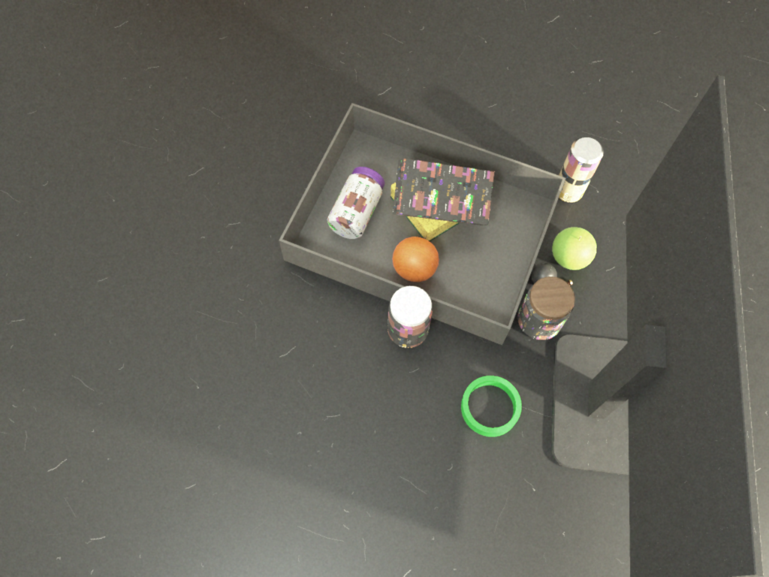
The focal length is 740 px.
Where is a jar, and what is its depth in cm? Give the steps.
Location: (356, 203)
Edges: (340, 235), (372, 170)
Size in pixels = √((372 - 340)² + (235 - 170)²) = 72 px
True size ≈ 12.6 cm
Distance = focal length · true size / size in pixels = 740 · 12.6 / 72 = 129.5 cm
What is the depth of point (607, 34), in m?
1.486
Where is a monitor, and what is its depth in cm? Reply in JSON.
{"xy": [674, 371], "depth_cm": 89.3}
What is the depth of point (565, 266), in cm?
124.6
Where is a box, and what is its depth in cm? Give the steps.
Location: (443, 192)
Edges: (395, 186), (490, 197)
Size in pixels = √((490 - 395)² + (197 - 186)²) = 96 px
True size ≈ 16.6 cm
Distance = focal length · true size / size in pixels = 740 · 16.6 / 96 = 128.0 cm
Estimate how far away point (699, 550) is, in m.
0.763
